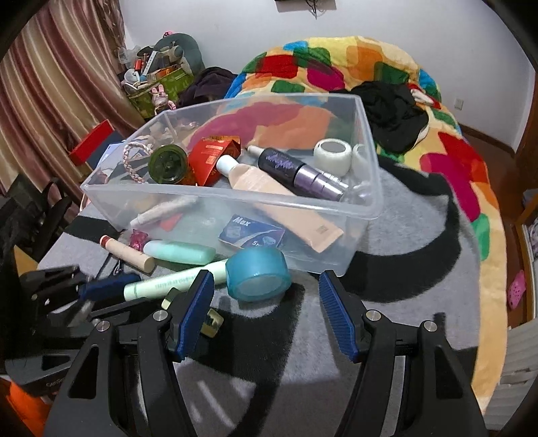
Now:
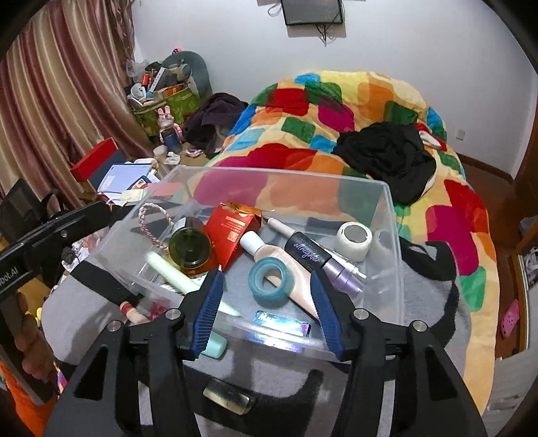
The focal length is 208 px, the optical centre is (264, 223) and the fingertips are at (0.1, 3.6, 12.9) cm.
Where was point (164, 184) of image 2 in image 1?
[148, 126]
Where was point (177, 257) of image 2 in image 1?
[156, 175]
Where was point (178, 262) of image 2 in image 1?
[157, 180]
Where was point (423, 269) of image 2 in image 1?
[416, 187]
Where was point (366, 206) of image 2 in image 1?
[344, 128]
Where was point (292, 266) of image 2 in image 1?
[265, 177]
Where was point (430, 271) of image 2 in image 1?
[422, 187]
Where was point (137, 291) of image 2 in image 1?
[120, 226]
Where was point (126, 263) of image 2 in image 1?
[110, 195]
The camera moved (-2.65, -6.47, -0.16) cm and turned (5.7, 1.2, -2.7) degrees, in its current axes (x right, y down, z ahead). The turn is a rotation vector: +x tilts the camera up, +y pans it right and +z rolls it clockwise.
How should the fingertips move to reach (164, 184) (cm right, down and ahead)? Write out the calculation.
Match in image 1: (148, 126)
Lens distortion: too large to triangulate
Depth by eye ≈ 23.5 cm
Right of the camera ≈ -12.5 cm
Down from the camera ≈ -4.8 cm
Offset = (right, down, depth) - fingertips = (-12.5, -4.8, 23.5) - (0.1, 3.6, 12.9) = (-12.6, -8.4, 10.6) cm
Is that point where the fingertips would close? no
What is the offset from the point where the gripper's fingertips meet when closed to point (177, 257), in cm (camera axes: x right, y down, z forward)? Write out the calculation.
Match in image 1: (156, 175)
Lens distortion: too large to triangulate
Depth by eye ≈ 18.2 cm
Right of the camera ≈ -8.2 cm
Down from the camera ≈ 3.2 cm
Offset = (right, down, depth) - fingertips = (-8.2, 3.2, 18.2) - (0.1, 3.6, 12.9) = (-8.3, -0.4, 5.3) cm
Is that point where the fingertips would close? no
